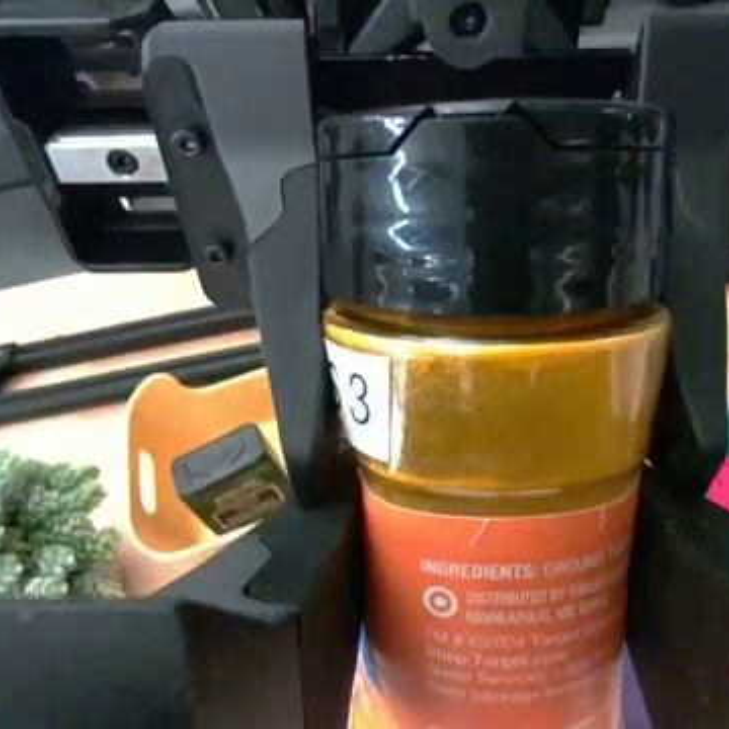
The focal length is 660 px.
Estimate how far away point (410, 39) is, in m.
0.13
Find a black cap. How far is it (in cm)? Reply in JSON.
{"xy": [493, 199], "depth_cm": 6.9}
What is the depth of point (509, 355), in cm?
7.1
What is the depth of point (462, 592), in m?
0.08
